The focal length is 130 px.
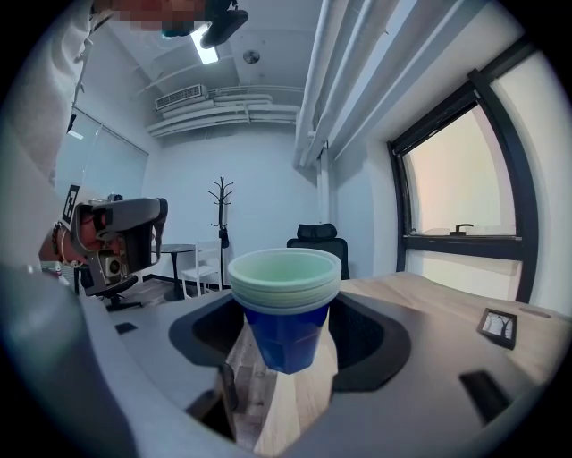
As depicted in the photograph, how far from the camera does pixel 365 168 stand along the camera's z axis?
1.021 metres

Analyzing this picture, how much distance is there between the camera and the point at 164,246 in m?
1.512

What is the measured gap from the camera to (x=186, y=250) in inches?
54.46

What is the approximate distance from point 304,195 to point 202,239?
68.40 inches

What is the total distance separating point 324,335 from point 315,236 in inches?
36.94

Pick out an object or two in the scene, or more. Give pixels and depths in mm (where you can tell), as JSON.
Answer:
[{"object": "paper cups", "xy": [284, 301], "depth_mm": 56}, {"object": "coat stand", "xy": [220, 204], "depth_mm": 1782}, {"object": "black office chair", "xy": [315, 239], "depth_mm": 1146}, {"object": "large dark-framed window", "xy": [465, 180]}]

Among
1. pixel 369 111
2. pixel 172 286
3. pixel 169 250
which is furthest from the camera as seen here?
pixel 172 286

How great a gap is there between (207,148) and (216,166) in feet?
1.439

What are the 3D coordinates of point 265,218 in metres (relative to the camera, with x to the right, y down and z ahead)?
(-0.321, -0.111, 1.982)

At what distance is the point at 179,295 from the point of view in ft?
4.923

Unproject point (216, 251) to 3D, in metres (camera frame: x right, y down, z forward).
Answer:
(-0.906, 0.329, 1.592)

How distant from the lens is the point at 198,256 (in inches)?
52.82

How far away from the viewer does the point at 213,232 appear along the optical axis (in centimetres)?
192.0

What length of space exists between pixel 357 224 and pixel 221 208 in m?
1.733

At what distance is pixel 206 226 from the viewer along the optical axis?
191.3cm

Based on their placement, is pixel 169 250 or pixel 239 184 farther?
pixel 239 184

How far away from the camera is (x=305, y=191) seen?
202.0cm

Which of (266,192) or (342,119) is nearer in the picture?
(342,119)
